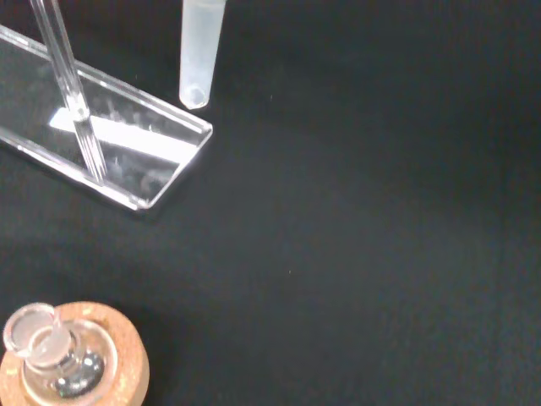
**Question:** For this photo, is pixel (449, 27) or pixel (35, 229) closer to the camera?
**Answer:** pixel (35, 229)

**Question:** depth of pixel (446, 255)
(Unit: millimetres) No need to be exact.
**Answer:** 392

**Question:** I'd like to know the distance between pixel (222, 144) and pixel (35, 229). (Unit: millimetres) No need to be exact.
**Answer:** 156

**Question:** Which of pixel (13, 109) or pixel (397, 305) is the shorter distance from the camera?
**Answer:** pixel (397, 305)

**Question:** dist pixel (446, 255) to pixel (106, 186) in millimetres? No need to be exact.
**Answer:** 264

